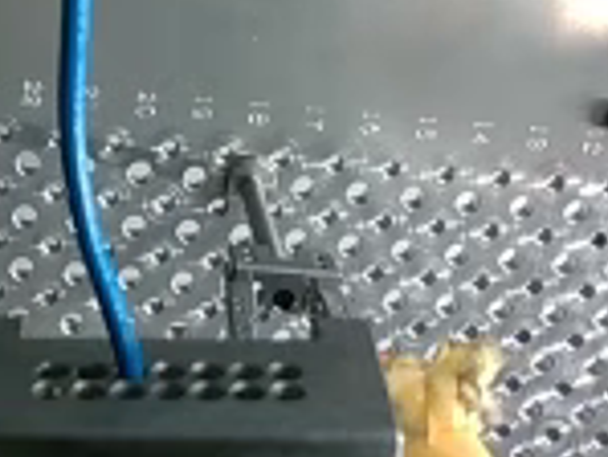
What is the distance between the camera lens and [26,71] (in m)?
0.42

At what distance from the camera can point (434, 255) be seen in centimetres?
46.1

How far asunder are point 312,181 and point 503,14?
3.39 inches

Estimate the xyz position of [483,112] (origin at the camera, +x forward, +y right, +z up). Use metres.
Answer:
(0.446, 0.063, 0.041)

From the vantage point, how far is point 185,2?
42.1 centimetres

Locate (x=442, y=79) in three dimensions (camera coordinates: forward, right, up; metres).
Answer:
(0.441, 0.048, 0.052)

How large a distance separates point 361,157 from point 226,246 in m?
0.06

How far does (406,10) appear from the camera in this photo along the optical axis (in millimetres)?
432

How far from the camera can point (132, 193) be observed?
43.9cm

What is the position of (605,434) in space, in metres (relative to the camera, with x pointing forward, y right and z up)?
(0.494, 0.118, -0.082)

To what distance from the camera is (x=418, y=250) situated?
1.508 feet

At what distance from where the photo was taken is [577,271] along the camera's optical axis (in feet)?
1.54

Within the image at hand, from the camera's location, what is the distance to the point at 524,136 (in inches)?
17.75

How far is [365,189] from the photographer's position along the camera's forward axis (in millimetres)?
453
